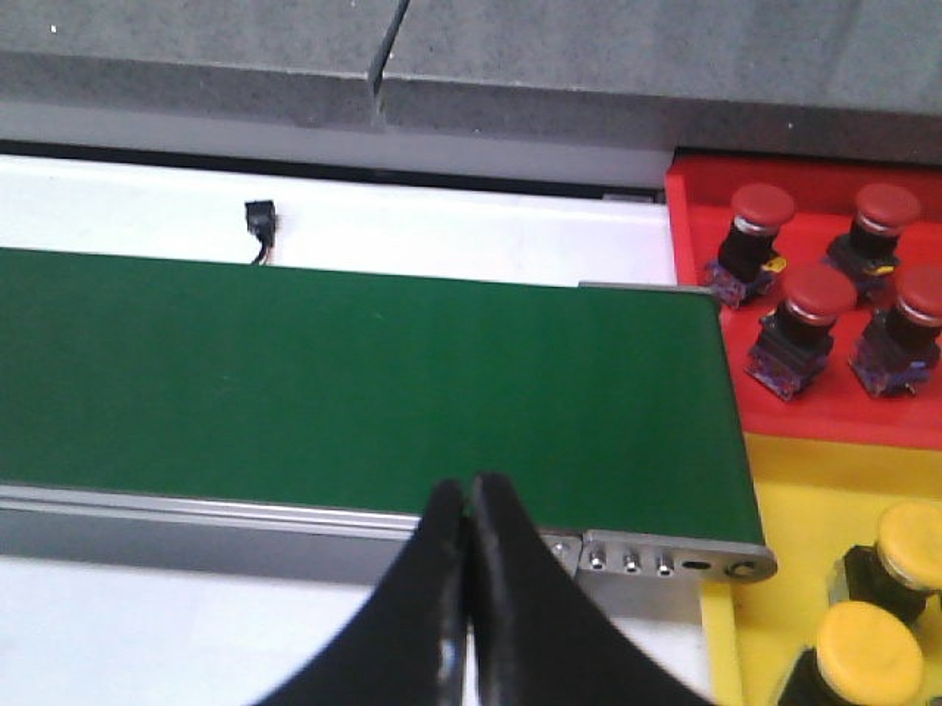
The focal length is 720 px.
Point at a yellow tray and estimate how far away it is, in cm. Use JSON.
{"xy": [822, 491], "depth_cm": 39.4}
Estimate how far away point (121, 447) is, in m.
0.331
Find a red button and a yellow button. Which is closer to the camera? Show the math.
Red button: at (763, 205), depth: about 43.8 cm
Yellow button: at (869, 653), depth: about 26.7 cm
Depths: 26.7 < 43.8
Closer to the camera: yellow button
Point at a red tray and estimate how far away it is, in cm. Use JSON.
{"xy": [835, 411], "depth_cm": 42.8}
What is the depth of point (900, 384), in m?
0.425
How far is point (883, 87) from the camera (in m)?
0.498
